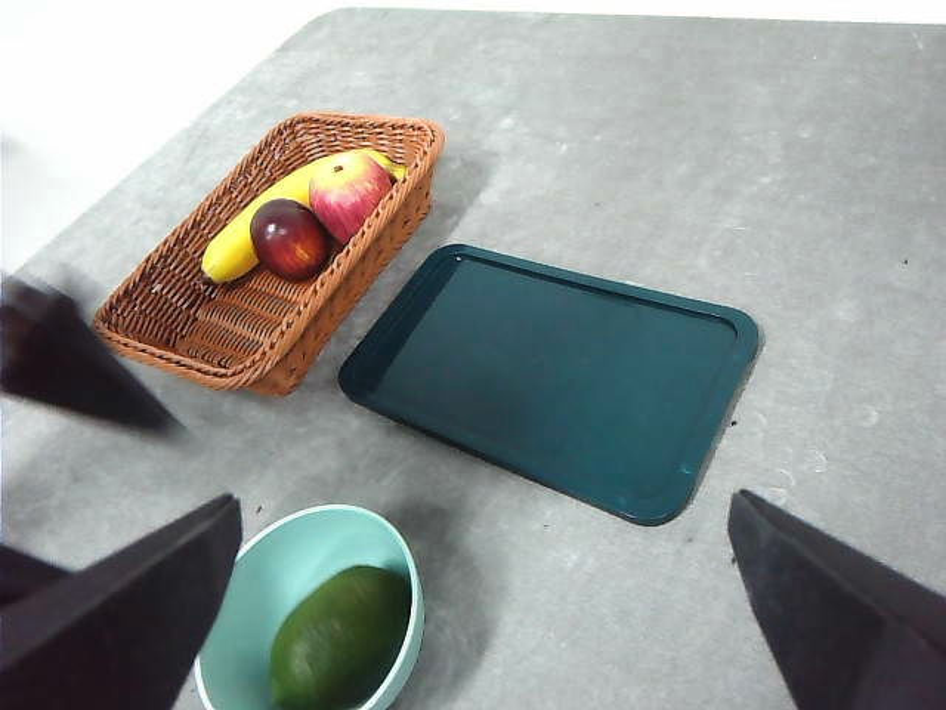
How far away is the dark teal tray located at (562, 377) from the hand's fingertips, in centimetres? 33.5
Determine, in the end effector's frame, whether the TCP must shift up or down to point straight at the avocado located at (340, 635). down
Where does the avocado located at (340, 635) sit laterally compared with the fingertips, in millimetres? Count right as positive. -73
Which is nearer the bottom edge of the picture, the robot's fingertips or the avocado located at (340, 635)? the avocado located at (340, 635)
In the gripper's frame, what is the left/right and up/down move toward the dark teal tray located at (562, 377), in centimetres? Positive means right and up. (5.3, -10.8)
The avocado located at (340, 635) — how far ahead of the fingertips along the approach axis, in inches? 6.3
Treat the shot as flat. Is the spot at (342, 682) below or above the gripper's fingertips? below
